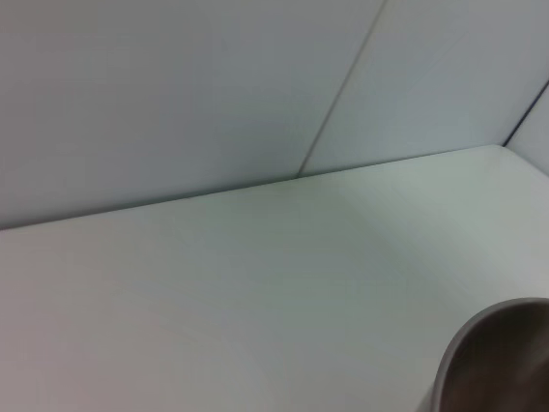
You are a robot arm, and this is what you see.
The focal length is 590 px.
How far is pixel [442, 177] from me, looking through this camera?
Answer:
62.8 cm
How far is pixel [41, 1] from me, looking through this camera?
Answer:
26.9 cm
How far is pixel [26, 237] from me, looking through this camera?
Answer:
33.8 cm
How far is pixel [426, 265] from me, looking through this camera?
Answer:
47.7 cm
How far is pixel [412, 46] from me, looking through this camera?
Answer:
48.8 cm
